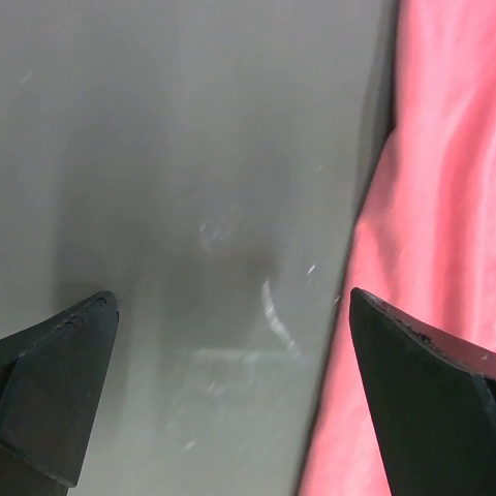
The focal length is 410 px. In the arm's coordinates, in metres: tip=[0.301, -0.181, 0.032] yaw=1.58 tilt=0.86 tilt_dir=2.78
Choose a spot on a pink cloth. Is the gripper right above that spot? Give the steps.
Pink cloth: at (453, 229)
Spot straight below the gripper: (212, 291)
Gap right in the picture ~ 0.121 m
Gap up in the picture ~ 0.024 m
Picture right, in the arm's axes = (cos(yaw), sin(yaw)) = (cos(1.58), sin(1.58)) = (-0.009, 1.000)
Picture up, in the arm's axes = (-sin(yaw), cos(yaw)) = (-1.000, -0.009)
Move = gap right * picture right + gap up * picture up = 0.121 * (-0.009, 1.000) + 0.024 * (-1.000, -0.009) = (-0.025, 0.121) m
New position = tip + move = (0.301, -0.181) + (-0.025, 0.121) = (0.276, -0.060) m
Length of the move = sqrt((-0.025)**2 + 0.121**2) = 0.124 m
Lined up (within 0.02 m)? 0.124 >= 0.02, so no
